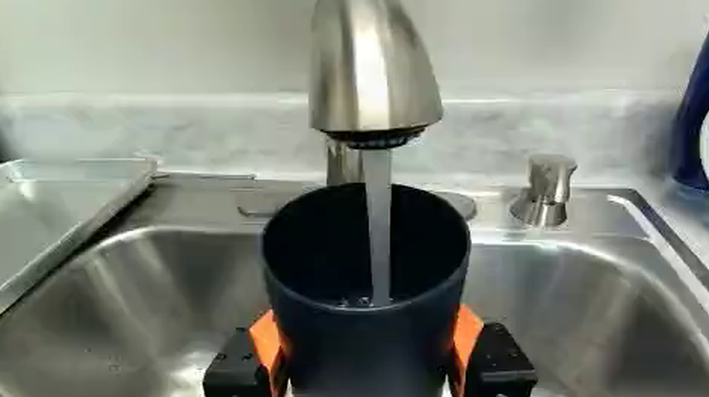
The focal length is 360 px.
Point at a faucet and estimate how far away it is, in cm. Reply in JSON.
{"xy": [540, 204], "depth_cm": 36.6}
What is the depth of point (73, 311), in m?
0.341
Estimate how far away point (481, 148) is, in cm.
43.2
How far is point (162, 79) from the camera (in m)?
0.446
